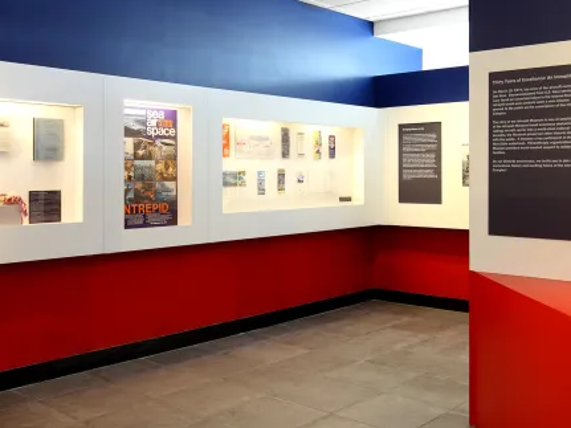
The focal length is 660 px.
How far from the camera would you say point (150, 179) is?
5963mm

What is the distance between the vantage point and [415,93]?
8169mm

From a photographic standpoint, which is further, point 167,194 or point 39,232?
point 167,194

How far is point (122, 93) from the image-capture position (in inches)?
221

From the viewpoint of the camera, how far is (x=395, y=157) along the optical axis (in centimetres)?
831

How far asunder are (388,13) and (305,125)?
6.54ft

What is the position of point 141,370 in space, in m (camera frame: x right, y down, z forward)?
(-1.22, 1.32, 5.72)

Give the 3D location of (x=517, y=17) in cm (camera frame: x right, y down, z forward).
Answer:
(140, -118, 389)

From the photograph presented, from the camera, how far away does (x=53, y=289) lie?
5.53 metres

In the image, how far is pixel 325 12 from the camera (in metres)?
7.98

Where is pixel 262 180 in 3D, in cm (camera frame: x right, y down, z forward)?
(-24, -36, 722)

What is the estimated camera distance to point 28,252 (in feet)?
16.8

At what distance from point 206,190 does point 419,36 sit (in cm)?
438

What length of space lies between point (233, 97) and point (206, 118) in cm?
43

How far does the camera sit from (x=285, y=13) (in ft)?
24.4

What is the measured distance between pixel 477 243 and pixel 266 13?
4.14 meters

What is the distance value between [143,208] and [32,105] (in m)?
1.27

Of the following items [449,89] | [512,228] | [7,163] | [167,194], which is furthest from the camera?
[449,89]

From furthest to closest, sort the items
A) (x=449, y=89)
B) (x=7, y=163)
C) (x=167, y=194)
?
(x=449, y=89) → (x=167, y=194) → (x=7, y=163)

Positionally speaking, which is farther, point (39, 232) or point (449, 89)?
point (449, 89)

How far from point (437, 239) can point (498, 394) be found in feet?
14.6

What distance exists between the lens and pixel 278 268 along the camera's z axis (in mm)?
7459

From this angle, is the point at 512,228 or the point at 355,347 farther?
the point at 355,347
